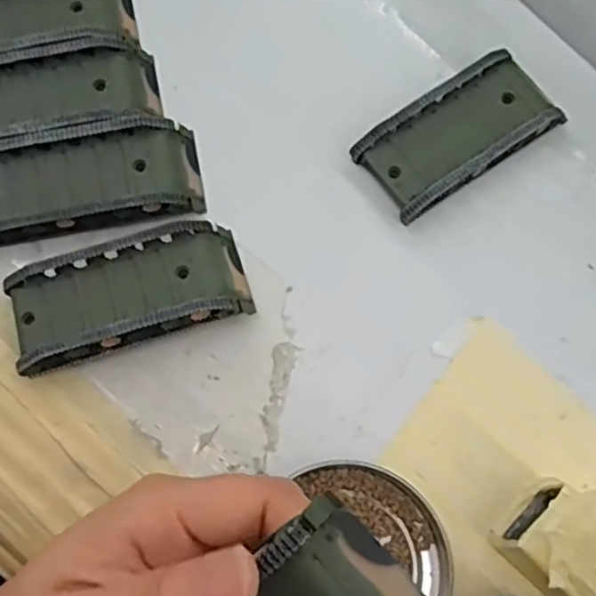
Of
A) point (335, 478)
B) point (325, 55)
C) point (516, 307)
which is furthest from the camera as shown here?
point (325, 55)

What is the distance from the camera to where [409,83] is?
1.046 feet

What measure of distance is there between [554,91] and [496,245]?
8.9 cm

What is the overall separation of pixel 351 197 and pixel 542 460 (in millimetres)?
142

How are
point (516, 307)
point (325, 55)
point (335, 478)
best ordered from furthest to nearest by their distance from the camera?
1. point (325, 55)
2. point (516, 307)
3. point (335, 478)

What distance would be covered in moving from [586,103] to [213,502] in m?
0.27

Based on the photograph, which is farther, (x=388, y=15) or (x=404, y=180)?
(x=388, y=15)

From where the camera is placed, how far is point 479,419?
28.5cm

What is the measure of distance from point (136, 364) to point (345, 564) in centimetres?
14.6

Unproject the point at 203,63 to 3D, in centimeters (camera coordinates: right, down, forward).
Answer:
(-4.7, -11.5, 33.8)

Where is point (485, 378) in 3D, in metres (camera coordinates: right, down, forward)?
(0.080, 0.034, 0.292)

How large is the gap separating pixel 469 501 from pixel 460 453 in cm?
1.9

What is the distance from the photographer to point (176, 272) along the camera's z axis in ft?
0.93

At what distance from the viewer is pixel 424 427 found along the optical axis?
284 mm

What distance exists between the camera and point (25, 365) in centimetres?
27.0

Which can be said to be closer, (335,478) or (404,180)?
(335,478)

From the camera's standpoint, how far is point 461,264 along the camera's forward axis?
0.31 metres

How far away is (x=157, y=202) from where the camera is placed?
0.969ft

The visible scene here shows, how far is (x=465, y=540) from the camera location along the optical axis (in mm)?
270

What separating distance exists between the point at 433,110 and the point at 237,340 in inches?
5.49

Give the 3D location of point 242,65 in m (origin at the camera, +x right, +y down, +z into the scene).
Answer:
(-0.028, -0.115, 0.339)

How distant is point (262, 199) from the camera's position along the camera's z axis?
1.042ft
